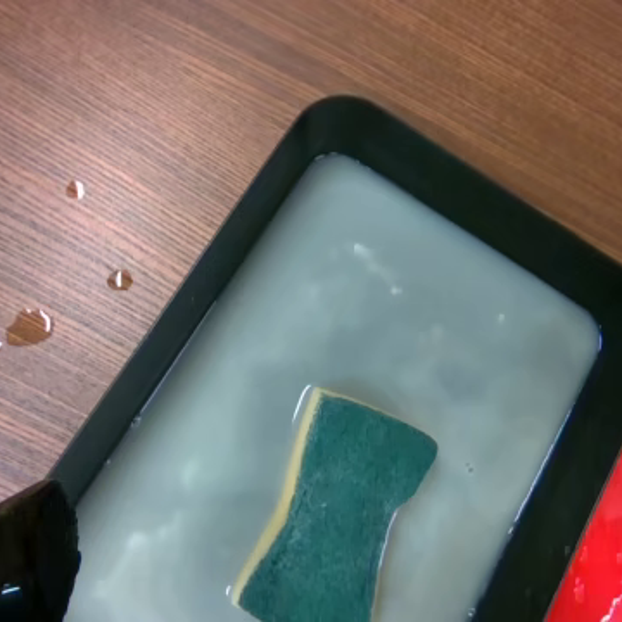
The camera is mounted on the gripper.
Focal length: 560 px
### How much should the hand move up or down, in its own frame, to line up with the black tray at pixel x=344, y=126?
Up 0.04 metres.

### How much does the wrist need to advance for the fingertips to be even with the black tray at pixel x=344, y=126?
0.20 metres.

